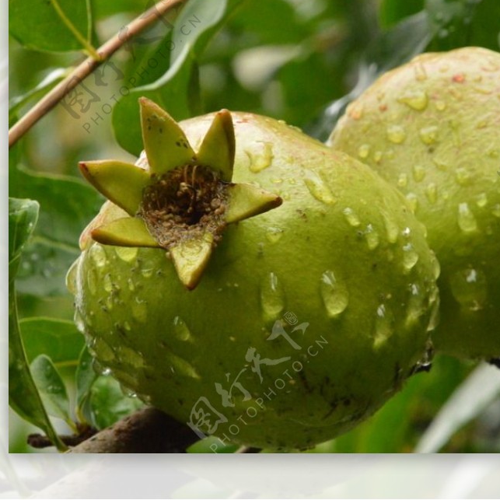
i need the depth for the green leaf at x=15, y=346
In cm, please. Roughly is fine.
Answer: It's roughly 39 centimetres from the lens.
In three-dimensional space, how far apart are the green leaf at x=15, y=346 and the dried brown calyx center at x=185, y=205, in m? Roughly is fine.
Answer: That's roughly 0.10 metres.
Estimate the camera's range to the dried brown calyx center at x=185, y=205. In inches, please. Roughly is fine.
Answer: It's roughly 12 inches from the lens.
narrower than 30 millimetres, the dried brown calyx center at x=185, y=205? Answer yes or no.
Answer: Yes
